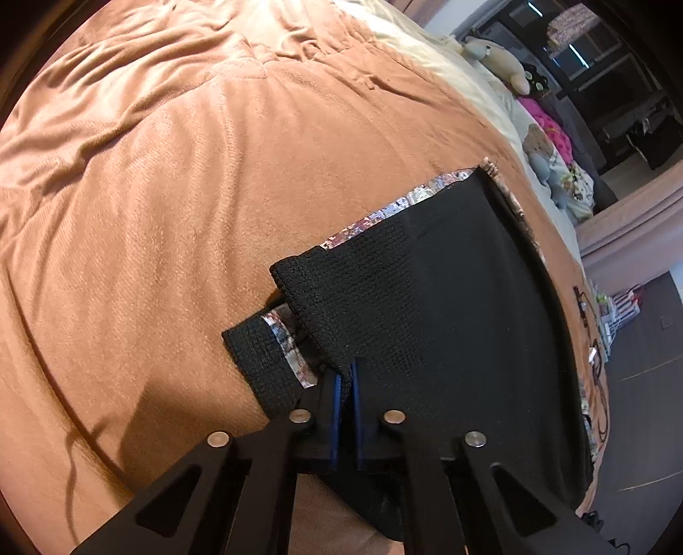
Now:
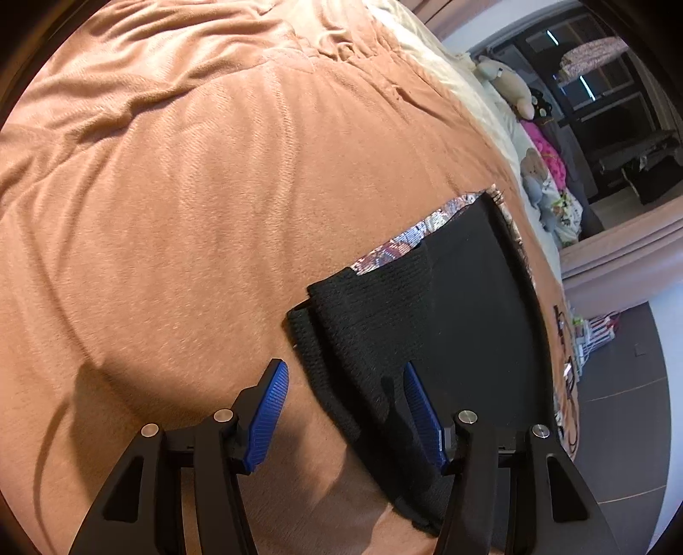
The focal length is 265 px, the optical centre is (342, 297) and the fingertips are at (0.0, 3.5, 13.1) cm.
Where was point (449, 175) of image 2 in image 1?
[434, 159]
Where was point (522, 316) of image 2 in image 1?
[534, 297]
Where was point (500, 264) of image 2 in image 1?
[503, 240]
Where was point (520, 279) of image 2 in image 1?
[528, 257]
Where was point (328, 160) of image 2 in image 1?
[276, 165]
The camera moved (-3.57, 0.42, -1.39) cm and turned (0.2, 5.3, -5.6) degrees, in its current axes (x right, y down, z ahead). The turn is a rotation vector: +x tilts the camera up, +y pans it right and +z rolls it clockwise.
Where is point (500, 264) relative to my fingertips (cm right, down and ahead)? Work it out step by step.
Same point in image 1: (503, 240)
Lens distortion: too large to triangulate
Estimated depth ~ 24.7 cm
Right of the camera ~ 17.0 cm
Down from the camera ~ -3.6 cm
From the fingertips = (right, down, depth) - fingertips = (17.0, -3.6, 24.7) - (0.0, 3.5, 13.1) = (17.0, -7.1, 11.6) cm
Would closing now pinch that exact spot? no
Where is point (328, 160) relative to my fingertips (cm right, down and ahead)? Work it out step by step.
Same point in image 1: (276, 165)
Lens distortion: large, but it mostly cancels out here
Corrected for the turn = (276, 165) rotated by (-0.2, -5.3, 5.6) degrees = (263, 156)
Shift in x = 263 - 328 = -65 px
Pixels from centre = 263 - 342 = -79 px
Depth = (focal length * move right - pixels from centre * move ahead) / shift = (265 * (-3.57) - (-79) * (-1.39)) / (-65) = (-946.05 - 109.81) / (-65) = -1055.86 / (-65) = 16.2 cm
Right of the camera ~ -0.9 cm
Down from the camera ~ -9.2 cm
From the fingertips = (right, down, depth) - fingertips = (-0.9, -9.2, 16.2) - (0.0, 3.5, 13.1) = (-0.9, -12.7, 3.1) cm
Would closing now pinch that exact spot? no
